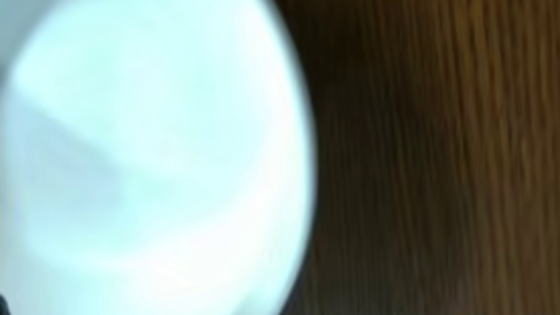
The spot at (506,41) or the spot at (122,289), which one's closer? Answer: The spot at (506,41).
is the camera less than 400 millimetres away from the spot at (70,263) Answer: Yes.
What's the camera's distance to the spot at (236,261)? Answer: 165 millimetres.
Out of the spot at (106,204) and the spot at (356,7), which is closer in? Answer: The spot at (356,7).
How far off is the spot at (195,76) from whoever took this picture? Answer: 157 millimetres.
